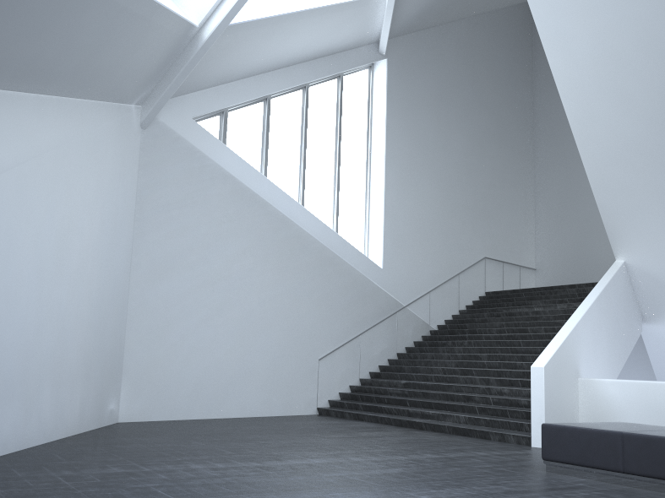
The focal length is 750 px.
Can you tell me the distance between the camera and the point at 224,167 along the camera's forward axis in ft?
52.5

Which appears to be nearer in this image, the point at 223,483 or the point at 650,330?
the point at 223,483

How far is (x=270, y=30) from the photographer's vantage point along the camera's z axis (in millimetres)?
15383

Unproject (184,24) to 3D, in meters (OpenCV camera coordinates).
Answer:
(-2.46, -3.74, 12.45)

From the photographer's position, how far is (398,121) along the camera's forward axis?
68.3 feet

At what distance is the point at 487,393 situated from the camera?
14936mm

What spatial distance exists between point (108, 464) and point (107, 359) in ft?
15.5

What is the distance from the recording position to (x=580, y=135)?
1472 cm

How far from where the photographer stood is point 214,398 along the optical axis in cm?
1536

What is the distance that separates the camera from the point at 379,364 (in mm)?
19407

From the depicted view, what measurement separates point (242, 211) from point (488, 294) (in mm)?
10146

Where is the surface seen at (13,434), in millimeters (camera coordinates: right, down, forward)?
(-3879, 2257, 9172)

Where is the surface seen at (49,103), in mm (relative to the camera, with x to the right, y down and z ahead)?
(-3871, -1994, 10237)

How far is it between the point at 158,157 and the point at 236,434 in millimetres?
5746

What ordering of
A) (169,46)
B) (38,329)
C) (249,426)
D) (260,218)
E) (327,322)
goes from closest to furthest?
(38,329)
(169,46)
(249,426)
(260,218)
(327,322)

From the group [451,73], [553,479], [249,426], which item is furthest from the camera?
[451,73]

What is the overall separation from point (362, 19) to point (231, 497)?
14.0 m

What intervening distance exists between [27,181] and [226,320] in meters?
7.04

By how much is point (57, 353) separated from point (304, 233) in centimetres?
806

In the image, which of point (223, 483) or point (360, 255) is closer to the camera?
point (223, 483)

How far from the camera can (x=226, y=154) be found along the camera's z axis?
52.7 feet

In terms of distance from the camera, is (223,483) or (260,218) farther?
(260,218)

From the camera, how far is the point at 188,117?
1539cm
